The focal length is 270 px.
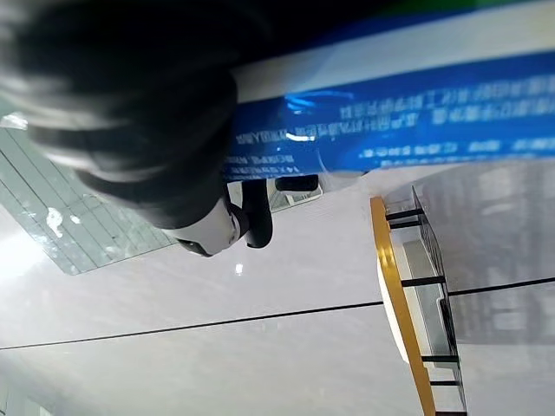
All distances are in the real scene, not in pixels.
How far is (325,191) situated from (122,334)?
0.575 meters

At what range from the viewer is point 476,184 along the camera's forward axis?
1.085ft

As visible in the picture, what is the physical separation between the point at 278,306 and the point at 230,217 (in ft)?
1.396

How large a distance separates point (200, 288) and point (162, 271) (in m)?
0.077

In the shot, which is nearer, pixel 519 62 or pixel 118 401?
pixel 519 62

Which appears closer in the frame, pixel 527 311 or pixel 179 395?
pixel 527 311

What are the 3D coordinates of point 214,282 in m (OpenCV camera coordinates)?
(-0.088, 0.116, 0.503)

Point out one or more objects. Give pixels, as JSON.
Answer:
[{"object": "tube", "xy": [391, 120]}]

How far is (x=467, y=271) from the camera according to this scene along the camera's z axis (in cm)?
38.4

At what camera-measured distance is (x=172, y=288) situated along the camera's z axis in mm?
529

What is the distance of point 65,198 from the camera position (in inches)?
18.48

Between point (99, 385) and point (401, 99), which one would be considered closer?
point (401, 99)

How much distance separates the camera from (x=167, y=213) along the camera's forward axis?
0.266 feet

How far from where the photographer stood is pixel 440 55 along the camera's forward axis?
5.8 centimetres

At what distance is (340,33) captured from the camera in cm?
6.1

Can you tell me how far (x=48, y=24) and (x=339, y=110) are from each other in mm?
60

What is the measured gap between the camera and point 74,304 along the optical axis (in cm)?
62.7

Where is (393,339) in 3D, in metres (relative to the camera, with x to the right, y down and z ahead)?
(0.222, 0.204, 0.469)
